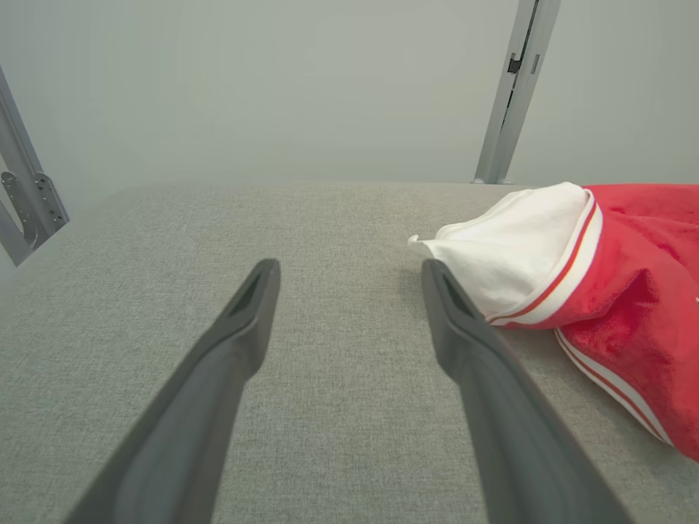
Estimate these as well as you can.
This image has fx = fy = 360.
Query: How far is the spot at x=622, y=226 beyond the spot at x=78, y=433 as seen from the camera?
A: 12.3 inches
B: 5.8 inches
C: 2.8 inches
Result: C: 2.8 inches
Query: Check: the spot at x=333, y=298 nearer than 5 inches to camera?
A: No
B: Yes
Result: A: No
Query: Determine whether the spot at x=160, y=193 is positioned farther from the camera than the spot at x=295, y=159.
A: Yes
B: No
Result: B: No
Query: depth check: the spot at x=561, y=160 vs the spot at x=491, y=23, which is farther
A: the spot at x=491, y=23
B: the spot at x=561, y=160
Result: B: the spot at x=561, y=160
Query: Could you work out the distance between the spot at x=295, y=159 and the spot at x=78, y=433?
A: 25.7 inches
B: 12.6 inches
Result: A: 25.7 inches
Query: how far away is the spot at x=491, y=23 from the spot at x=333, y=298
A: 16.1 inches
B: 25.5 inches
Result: B: 25.5 inches
